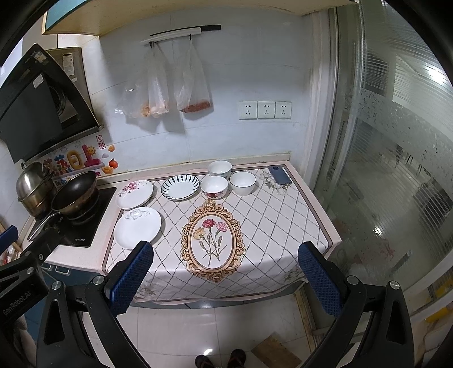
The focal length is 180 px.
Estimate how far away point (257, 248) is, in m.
0.554
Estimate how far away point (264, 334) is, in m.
0.869
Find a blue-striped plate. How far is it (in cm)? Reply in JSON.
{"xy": [180, 187], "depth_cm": 82.1}
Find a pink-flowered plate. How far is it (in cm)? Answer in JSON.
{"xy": [135, 194], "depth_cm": 80.7}
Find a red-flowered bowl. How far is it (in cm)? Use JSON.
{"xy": [214, 187], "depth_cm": 75.8}
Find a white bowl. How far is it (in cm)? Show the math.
Position in the image: (243, 183)
Endpoints: (229, 183), (256, 183)
Apparent size = 256 − 229 = 27 px
Real size ≈ 11.6 cm
Distance = focal length × real size / apparent size = 180 × 11.6 / 27 = 77.3 cm
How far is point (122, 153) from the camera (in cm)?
81.6
